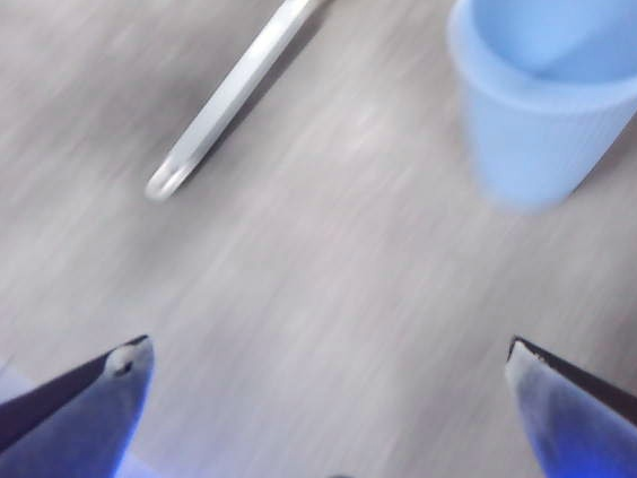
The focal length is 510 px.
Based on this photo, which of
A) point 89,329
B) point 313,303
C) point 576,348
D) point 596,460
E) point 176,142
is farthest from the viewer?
point 176,142

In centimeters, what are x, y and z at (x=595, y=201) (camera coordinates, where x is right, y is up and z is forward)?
(14.6, 2.0, 26.6)

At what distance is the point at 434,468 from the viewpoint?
0.230 metres

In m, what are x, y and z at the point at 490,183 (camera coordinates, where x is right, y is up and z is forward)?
(0.089, 0.029, 0.262)

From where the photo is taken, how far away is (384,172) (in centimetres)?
30.1

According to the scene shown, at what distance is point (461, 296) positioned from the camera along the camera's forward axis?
260mm

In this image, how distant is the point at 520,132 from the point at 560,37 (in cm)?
6.4

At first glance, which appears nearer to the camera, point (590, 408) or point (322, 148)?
point (590, 408)

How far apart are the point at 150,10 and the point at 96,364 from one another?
15.16 inches

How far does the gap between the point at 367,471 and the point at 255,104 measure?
23.5cm

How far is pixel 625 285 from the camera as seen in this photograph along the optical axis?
9.65 inches

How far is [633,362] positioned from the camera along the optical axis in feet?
0.756

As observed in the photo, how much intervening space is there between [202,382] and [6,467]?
0.699ft

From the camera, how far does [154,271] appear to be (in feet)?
1.002

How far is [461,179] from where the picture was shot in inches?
11.34

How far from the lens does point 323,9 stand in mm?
368

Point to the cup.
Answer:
[556, 88]

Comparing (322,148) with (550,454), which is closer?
(550,454)
